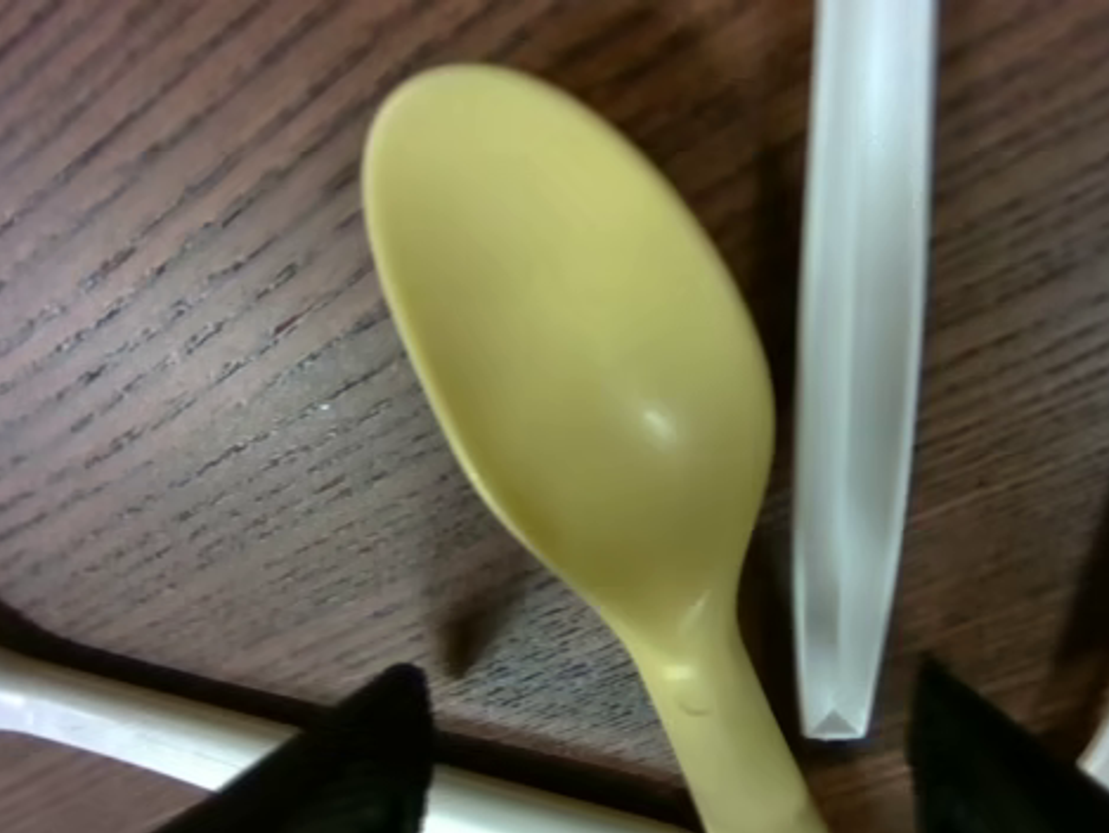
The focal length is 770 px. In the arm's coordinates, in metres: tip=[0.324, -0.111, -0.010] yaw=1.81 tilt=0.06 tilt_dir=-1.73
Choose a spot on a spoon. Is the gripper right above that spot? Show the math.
Spoon: pixel (563, 296)
Spot straight below the gripper: (667, 705)
Offset right in the picture ≈ -0.009 m
Offset up in the picture ≈ 0.053 m
Picture right, in the arm's axes = (cos(yaw), sin(yaw)) = (cos(1.81), sin(1.81)) = (-0.237, 0.972)
Picture up, in the arm's axes = (-sin(yaw), cos(yaw)) = (-0.972, -0.237)
Move = offset right * picture right + offset up * picture up = -0.009 * (-0.237, 0.972) + 0.053 * (-0.972, -0.237) = (-0.049, -0.021) m
New position = tip + move = (0.324, -0.111) + (-0.049, -0.021) = (0.275, -0.132) m
Length of the move = sqrt((-0.049)^2 + (-0.021)^2) = 0.053 m
Lined up (within 0.02 m)? 0.053 >= 0.02, so no
